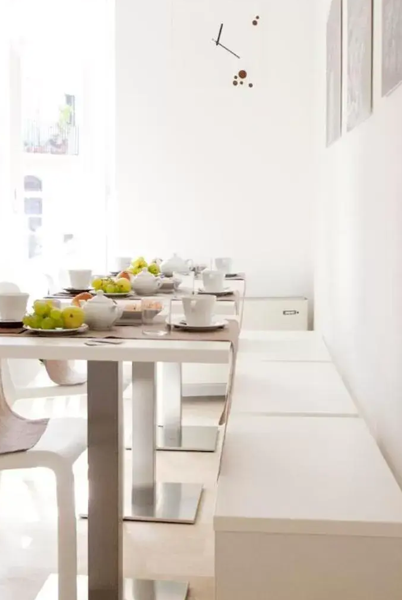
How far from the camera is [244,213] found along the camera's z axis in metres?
5.40

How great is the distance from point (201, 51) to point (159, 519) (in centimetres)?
299

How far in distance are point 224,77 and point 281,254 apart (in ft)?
3.42

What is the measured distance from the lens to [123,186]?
5.35 m

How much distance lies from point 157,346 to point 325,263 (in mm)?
2555

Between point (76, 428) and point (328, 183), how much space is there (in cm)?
227

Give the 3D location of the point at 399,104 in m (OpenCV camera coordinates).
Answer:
(0.49, -0.49, 2.41)

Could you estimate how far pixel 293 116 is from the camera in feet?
17.7

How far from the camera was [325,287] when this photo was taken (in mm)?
4566

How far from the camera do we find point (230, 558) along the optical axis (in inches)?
75.5

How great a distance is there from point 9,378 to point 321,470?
4.21 ft

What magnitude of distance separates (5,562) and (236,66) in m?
3.36

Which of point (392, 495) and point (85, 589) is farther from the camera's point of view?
point (85, 589)

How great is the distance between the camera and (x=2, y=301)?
2355 mm

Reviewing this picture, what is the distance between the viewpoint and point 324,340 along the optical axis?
446 cm

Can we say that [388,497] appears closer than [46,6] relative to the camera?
Yes

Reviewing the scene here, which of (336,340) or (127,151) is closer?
(336,340)

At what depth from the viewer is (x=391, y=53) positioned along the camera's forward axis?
2.52 meters

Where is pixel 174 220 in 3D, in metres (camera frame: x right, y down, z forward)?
(-0.15, -0.45, 5.38)

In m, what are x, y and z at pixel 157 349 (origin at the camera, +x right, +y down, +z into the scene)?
(-0.10, 0.11, 2.08)

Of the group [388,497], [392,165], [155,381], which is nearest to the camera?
[388,497]

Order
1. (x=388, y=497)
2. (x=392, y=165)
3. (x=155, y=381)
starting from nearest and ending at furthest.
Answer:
1. (x=388, y=497)
2. (x=392, y=165)
3. (x=155, y=381)

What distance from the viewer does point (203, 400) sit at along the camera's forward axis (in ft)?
16.9
